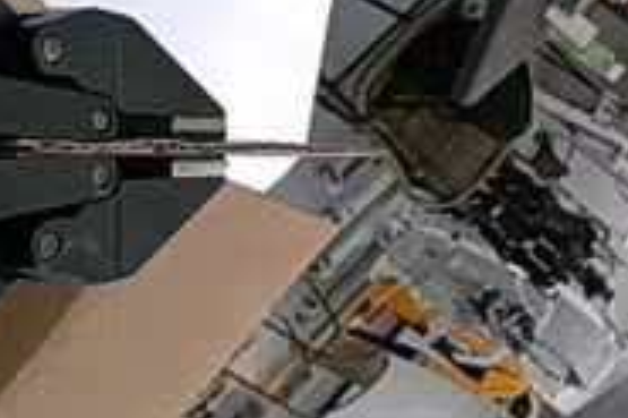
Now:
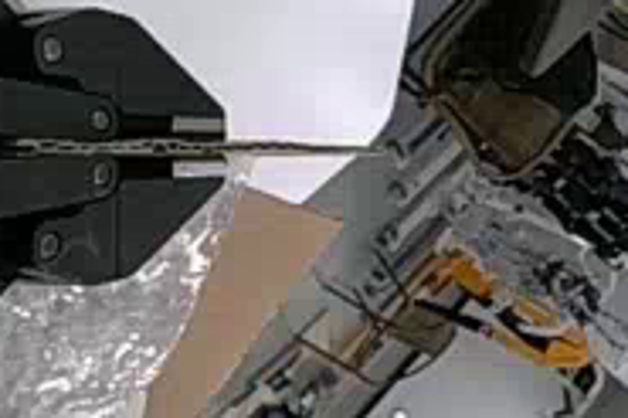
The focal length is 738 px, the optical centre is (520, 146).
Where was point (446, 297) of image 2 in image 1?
[380, 325]
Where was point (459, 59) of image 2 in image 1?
[393, 86]
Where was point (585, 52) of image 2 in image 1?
[520, 81]
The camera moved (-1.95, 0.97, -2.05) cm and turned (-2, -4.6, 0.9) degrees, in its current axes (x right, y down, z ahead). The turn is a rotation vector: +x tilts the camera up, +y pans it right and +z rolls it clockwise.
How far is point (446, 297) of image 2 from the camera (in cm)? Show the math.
Match in image 1: (380, 325)
Lens distortion: small
With the camera's turn undone = (380, 325) rotated by (2, 4.6, -0.9) degrees = (444, 298)
Disparity in x = 444 - 446 = -2 px, too small to triangulate
Estimated depth ~ 718.7 cm
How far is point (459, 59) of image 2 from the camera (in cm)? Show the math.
Match in image 1: (393, 86)
Lens distortion: small
With the camera's turn undone = (393, 86) rotated by (2, 4.6, -0.9) degrees = (452, 62)
Disparity in x = 452 - 459 = -7 px, too small to triangulate
Estimated depth ~ 210.8 cm
